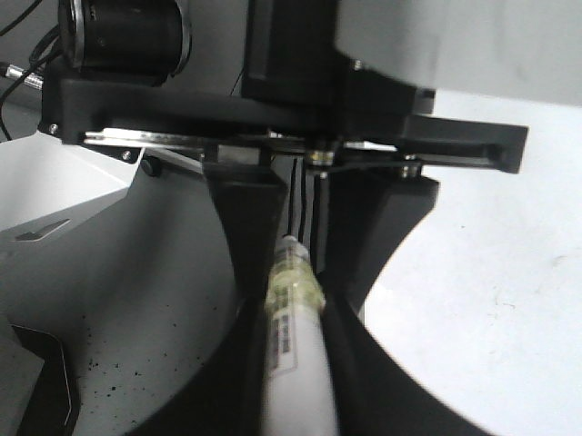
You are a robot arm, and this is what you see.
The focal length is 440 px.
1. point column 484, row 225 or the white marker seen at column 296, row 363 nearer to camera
the white marker seen at column 296, row 363
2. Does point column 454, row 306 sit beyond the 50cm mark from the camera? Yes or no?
no
